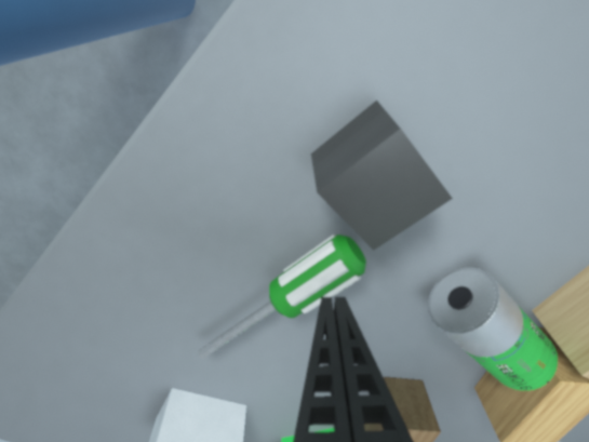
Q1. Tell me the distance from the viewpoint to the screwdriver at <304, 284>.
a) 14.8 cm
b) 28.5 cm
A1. a

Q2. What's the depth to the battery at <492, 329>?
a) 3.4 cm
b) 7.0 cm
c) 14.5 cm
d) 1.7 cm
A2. c

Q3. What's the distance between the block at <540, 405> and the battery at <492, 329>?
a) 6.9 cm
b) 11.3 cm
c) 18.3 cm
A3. a

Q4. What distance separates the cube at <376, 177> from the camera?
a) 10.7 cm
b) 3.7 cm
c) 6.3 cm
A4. a

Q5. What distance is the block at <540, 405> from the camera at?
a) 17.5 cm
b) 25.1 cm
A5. a

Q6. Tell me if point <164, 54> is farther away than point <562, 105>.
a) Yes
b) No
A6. a

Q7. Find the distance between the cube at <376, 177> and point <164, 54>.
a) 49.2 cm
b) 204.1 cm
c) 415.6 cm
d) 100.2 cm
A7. d

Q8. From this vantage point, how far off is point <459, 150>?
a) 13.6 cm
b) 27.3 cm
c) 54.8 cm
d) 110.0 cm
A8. a

